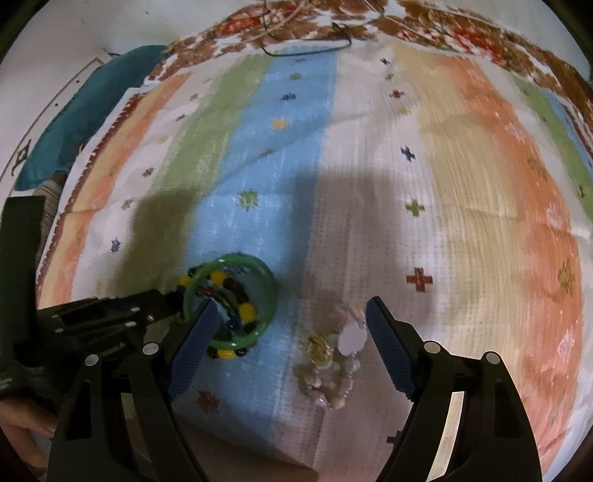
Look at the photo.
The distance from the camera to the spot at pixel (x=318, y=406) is 12cm.
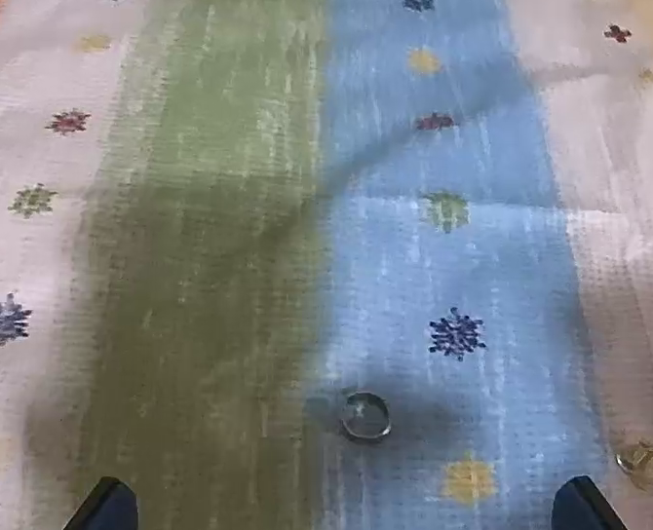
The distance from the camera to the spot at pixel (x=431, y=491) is 20cm.
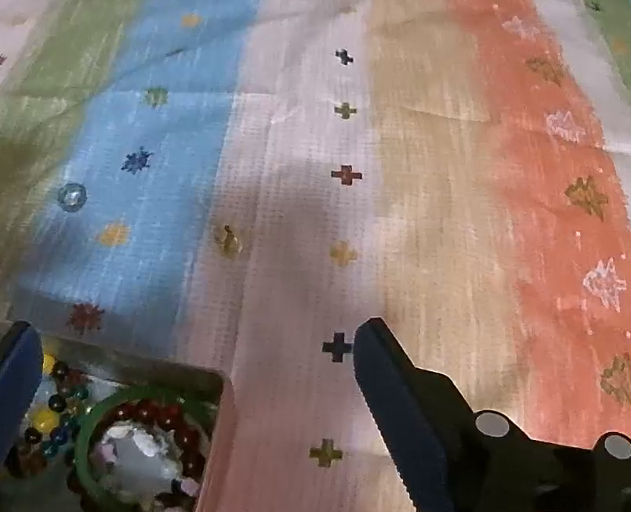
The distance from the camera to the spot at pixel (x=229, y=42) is 36cm.
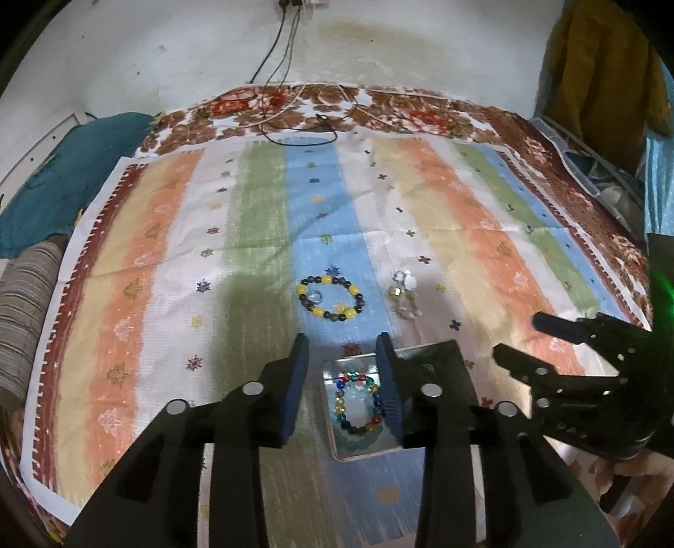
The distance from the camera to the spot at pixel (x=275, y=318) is 31cm.
